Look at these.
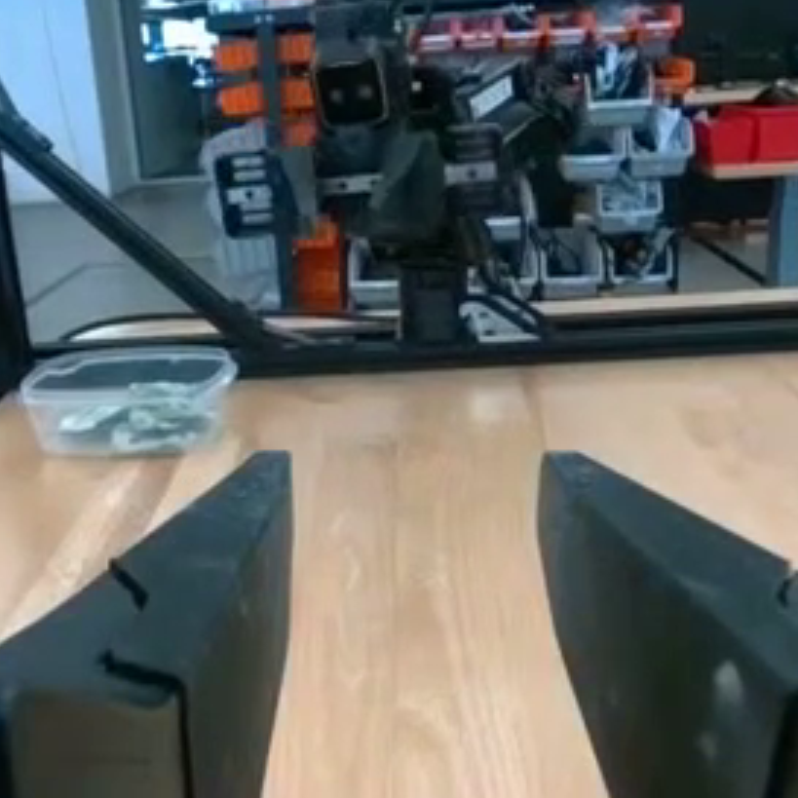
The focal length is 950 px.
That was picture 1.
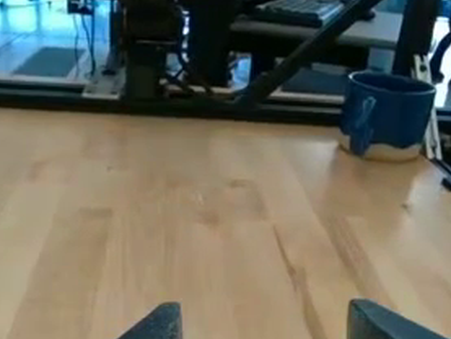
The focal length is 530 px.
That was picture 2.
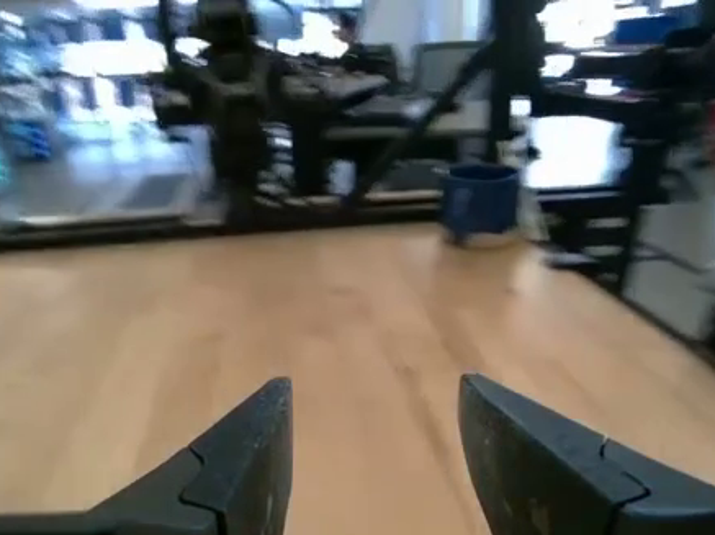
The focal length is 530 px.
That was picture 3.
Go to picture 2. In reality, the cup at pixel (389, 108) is 0.099 metres wide.
